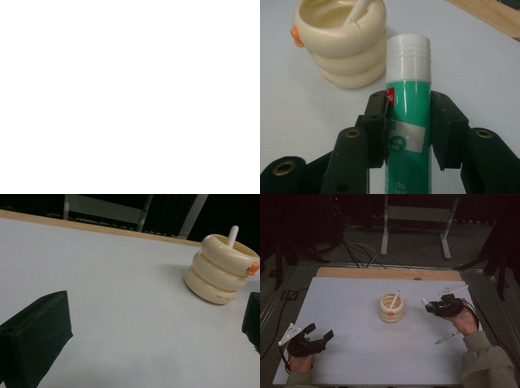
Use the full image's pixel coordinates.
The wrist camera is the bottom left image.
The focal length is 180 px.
Prompt: Check: the cream ringed pot located at column 223, row 271 nearer than 16 cm to camera? Write 1 for yes and 0 for no.
Response: 0

Prompt: camera to the spot at pixel column 226, row 313 distance pls
Roughly is fine.
Response: 30 cm.

Prompt: Camera-wise, the spot at pixel column 200, row 203 or the spot at pixel column 79, row 276, which is closer?
Response: The spot at pixel column 79, row 276.

